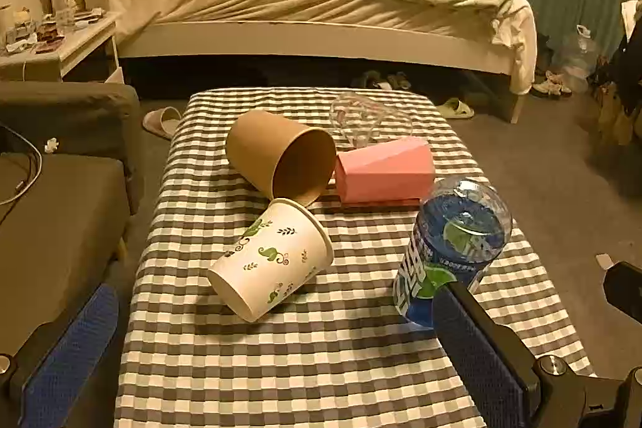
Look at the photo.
> To get to the brown paper cup near x=279, y=148 in this view, which way must the pink carton near x=394, y=170 slide, left or right?
Left.
> What vertical direction in the picture is the white paper cup near x=286, y=247 from the pink carton near x=394, y=170, up or down?
Down.
> To get to the brown paper cup near x=279, y=148, does the white paper cup near x=286, y=247 need to travel up or down in the frame?
Up.
> Which way along the image's horizontal axis does the pink carton near x=394, y=170 need to go to meet the white paper cup near x=286, y=247? Reply with left or right.
Left.
> Estimate the width of the brown paper cup near x=279, y=148: is it above 3 centimeters? (Y/N)
Y.
